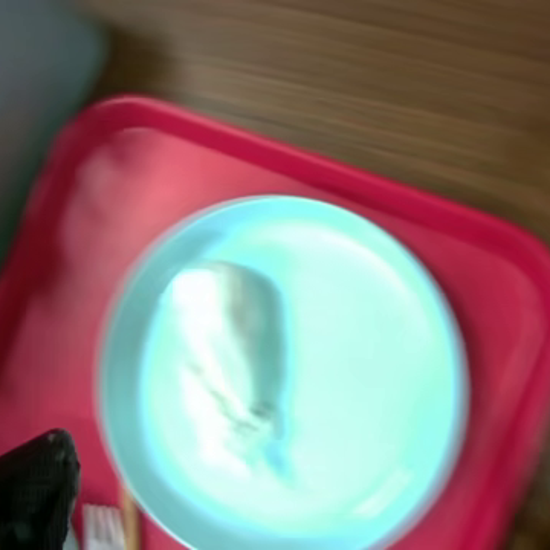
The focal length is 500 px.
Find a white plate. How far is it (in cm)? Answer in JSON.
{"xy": [375, 368], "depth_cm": 24.8}
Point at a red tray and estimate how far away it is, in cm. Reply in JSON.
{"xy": [147, 162], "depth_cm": 29.1}
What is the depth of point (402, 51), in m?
0.27
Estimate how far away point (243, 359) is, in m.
0.26
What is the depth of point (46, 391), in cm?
29.0
